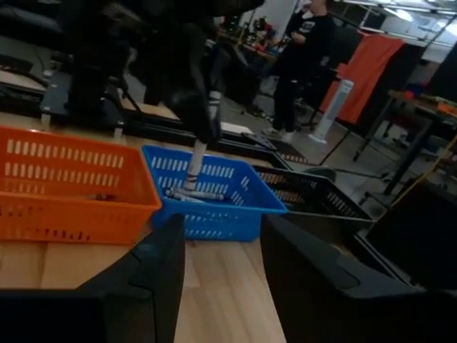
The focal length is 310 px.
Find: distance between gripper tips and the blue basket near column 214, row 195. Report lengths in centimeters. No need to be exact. about 31 centimeters
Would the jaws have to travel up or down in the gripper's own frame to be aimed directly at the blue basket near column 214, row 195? down
